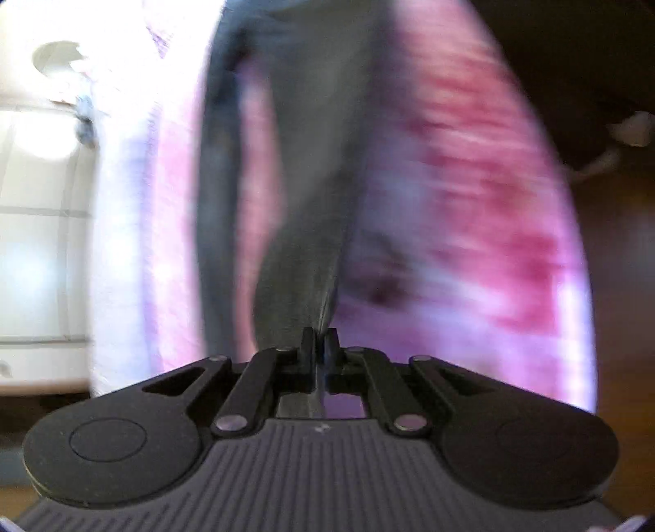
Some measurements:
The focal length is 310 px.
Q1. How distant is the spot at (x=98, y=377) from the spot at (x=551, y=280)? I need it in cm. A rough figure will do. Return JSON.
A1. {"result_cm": 92}

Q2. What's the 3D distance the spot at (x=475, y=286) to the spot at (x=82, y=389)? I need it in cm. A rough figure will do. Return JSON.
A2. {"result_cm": 189}

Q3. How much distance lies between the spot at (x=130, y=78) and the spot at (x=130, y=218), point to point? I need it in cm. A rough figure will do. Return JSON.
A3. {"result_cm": 51}

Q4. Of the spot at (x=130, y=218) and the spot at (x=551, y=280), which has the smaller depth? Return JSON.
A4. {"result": "spot at (x=551, y=280)"}

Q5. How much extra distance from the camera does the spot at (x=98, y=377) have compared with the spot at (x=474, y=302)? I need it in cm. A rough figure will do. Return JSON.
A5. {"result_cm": 41}

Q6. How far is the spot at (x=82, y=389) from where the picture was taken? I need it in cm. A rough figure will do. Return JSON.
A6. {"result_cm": 116}

